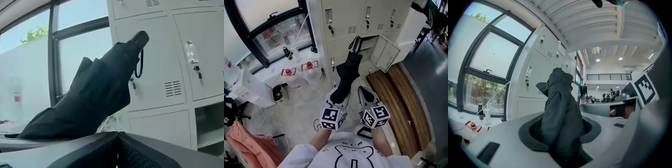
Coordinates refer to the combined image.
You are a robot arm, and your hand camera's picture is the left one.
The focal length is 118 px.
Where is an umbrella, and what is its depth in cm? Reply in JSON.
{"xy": [91, 95], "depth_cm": 13.2}
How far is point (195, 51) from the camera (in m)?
0.478
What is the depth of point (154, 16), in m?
0.533
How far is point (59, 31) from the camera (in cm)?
140.0
